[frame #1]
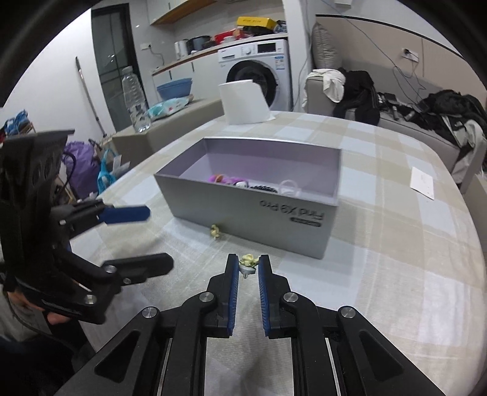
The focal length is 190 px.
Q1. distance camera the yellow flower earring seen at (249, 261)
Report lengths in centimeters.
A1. 12.5

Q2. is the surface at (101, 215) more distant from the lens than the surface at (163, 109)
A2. no

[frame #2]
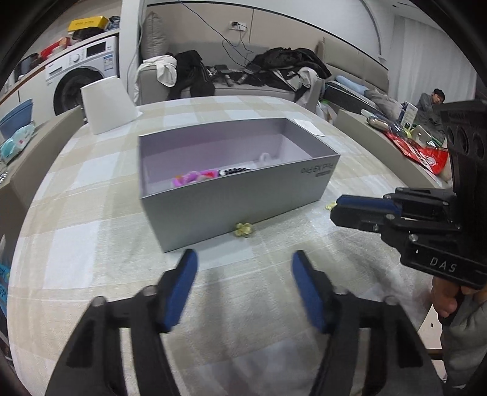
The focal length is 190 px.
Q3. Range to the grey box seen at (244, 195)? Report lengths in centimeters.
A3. 14.1

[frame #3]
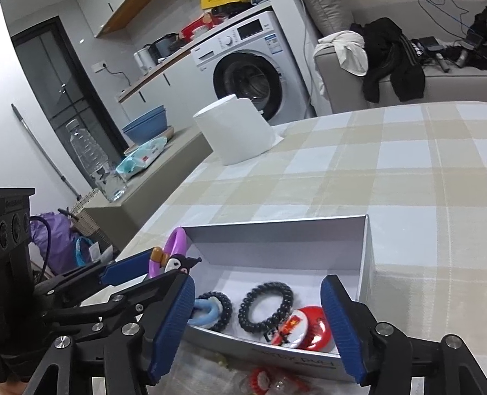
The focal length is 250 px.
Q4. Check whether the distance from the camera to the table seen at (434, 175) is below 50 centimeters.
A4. yes

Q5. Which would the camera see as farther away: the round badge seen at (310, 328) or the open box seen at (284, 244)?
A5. open box

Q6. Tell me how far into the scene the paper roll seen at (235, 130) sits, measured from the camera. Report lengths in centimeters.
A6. 46.4

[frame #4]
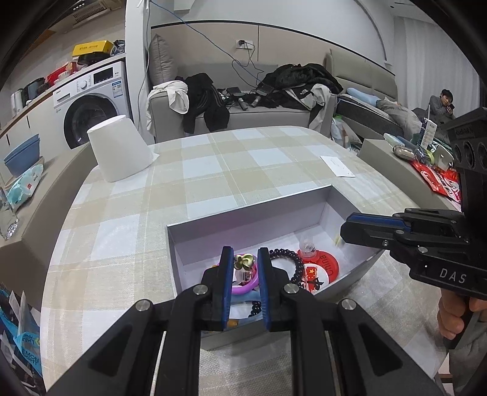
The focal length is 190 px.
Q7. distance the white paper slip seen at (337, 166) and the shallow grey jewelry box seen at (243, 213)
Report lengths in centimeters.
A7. 29.6

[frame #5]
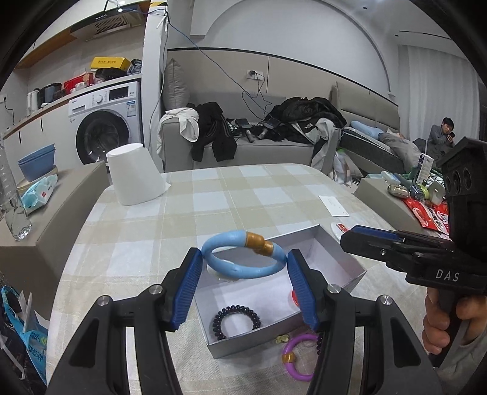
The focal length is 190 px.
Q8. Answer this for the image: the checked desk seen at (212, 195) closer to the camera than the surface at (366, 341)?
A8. no

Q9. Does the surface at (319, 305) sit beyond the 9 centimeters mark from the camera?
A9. no

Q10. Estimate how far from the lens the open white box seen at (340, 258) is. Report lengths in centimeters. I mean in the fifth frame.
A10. 20.9

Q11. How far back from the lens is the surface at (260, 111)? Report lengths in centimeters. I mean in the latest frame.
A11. 158.5

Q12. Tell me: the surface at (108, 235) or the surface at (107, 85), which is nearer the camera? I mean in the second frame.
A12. surface at (108, 235)

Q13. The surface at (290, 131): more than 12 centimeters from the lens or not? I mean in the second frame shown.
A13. yes

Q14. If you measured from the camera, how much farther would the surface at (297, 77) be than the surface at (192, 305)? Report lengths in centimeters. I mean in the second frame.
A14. 100.5

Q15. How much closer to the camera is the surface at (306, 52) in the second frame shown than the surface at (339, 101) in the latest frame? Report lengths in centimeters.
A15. 69.7

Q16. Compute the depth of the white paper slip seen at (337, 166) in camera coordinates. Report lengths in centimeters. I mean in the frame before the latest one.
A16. 36.7

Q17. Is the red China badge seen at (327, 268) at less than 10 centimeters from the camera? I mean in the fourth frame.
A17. no

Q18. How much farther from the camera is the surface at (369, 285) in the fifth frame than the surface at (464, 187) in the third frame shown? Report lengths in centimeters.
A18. 3.1

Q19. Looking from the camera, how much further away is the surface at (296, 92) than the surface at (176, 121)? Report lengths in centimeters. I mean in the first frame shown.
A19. 66.9

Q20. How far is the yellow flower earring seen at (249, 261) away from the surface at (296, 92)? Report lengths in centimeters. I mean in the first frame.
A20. 142.9

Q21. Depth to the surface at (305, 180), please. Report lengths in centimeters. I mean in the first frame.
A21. 21.8

